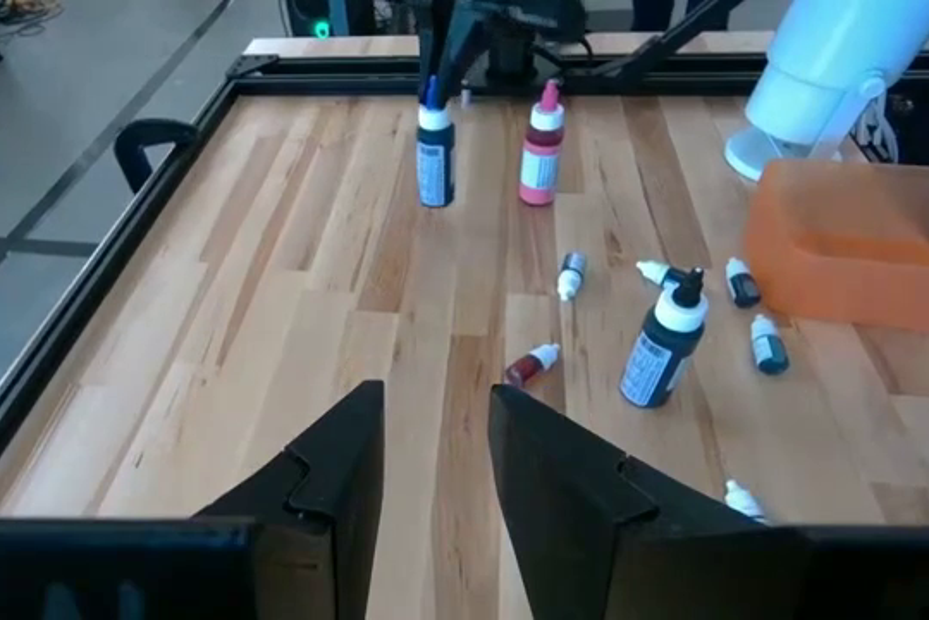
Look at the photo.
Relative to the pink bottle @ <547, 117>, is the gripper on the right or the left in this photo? Left.
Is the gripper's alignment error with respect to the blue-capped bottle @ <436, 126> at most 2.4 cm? No.
